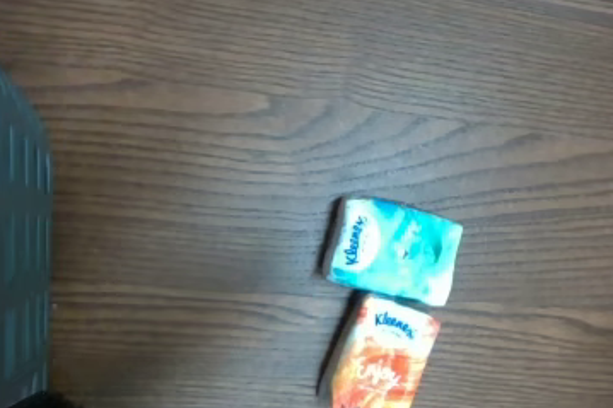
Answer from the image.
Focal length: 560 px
### Should the teal pack near (391, 255) go down or up in the frame in order to reach the orange pack near (379, 362)? Format: JSON
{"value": "down"}

### Is the teal pack near (391, 255) too wide to be grasped by fingers that can open only to 70 mm? Format: JSON
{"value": false}

